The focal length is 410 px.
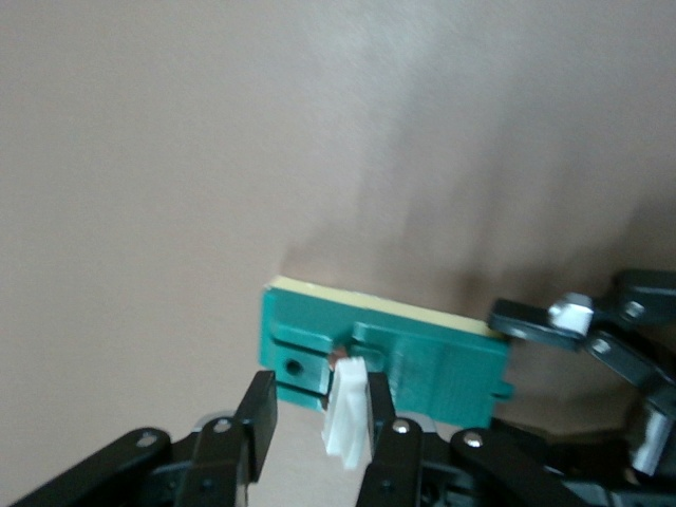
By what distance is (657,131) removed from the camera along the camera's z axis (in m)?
0.16

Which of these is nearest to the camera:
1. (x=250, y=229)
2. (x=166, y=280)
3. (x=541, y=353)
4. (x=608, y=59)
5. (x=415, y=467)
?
(x=415, y=467)

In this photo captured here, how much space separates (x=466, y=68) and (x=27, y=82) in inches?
9.60

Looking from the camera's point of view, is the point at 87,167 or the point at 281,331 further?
the point at 87,167

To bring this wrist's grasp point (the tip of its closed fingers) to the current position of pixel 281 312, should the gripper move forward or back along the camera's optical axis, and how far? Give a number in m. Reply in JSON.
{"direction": "forward", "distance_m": 0.023}

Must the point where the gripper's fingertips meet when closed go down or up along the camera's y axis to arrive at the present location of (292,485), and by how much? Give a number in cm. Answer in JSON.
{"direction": "down", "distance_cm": 9.0}

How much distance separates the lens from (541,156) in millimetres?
172

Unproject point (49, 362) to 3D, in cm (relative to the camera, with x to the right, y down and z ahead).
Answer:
(-21.3, 7.9, 29.6)

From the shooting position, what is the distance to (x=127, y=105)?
220 mm

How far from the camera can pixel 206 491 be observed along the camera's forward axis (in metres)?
0.09

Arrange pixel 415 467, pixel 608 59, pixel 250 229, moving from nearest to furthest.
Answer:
pixel 415 467 < pixel 608 59 < pixel 250 229

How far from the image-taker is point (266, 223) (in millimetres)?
216

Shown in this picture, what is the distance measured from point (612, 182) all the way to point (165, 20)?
0.723 feet

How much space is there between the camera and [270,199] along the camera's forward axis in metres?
0.21

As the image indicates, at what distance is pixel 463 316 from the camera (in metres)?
0.20

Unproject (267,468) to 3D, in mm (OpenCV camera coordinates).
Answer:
(-48, 139, 265)

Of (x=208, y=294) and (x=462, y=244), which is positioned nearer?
(x=462, y=244)

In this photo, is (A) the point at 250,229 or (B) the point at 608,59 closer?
(B) the point at 608,59

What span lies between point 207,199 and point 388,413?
151 mm

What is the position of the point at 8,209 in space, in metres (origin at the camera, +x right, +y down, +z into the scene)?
(-0.218, -0.030, 0.266)

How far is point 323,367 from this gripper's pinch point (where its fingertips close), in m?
0.02

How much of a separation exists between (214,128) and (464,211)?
0.13 metres

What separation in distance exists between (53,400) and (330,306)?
0.26 metres

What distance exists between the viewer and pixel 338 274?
0.698ft

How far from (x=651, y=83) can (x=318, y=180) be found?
5.55 inches

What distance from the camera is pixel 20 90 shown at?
0.24 m

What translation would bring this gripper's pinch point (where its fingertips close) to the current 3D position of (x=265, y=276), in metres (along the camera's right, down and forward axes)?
(-0.031, -0.048, 0.062)
